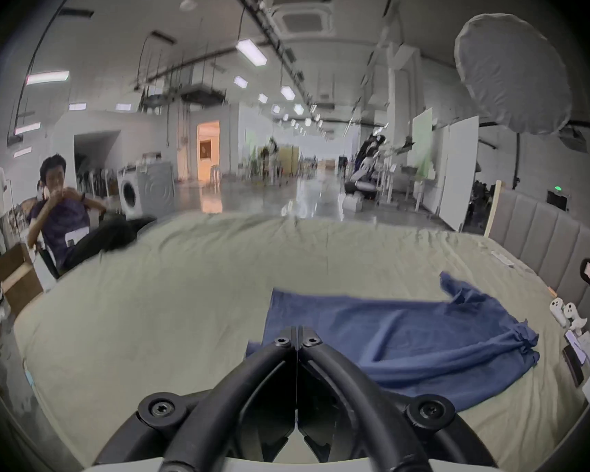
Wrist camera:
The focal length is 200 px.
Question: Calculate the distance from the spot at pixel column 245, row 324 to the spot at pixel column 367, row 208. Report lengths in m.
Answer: That's roughly 3.36 m.

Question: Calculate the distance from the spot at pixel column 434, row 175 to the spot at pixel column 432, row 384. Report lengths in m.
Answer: That's roughly 3.95 m.

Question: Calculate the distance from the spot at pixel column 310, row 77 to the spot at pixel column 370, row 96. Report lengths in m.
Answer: That's roughly 2.33 m.

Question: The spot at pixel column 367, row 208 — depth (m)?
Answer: The camera is 3.33 m from the spot at pixel column 367, row 208.

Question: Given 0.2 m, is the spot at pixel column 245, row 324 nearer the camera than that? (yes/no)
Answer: No

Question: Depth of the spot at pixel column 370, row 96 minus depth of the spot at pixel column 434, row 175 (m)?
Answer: The spot at pixel column 370, row 96 is farther by 2.61 m.

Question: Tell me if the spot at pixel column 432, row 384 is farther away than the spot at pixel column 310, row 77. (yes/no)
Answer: No

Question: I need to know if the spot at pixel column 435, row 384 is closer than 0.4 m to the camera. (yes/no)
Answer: Yes

